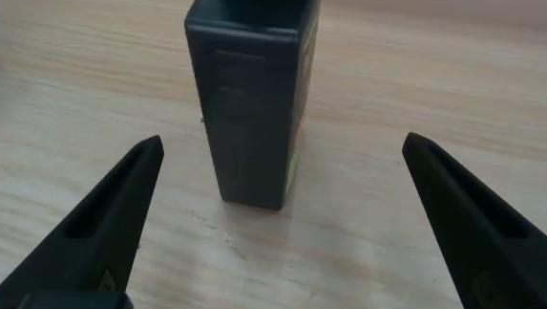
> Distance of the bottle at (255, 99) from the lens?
Approximately 10 centimetres.
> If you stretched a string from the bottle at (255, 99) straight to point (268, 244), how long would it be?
Close to 8 centimetres.
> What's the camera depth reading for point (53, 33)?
24 centimetres or so.
